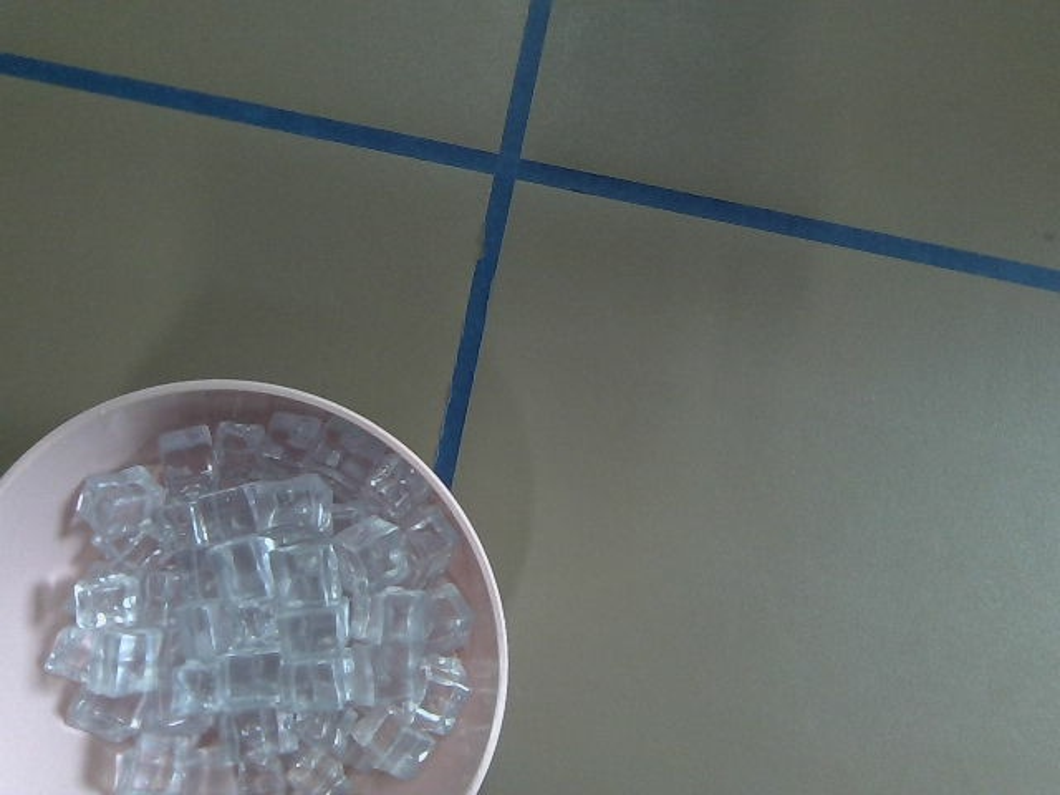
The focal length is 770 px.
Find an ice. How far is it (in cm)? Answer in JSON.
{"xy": [186, 448], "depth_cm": 31.4}
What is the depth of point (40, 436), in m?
0.37
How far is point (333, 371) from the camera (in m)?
0.37
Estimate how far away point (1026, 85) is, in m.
0.37
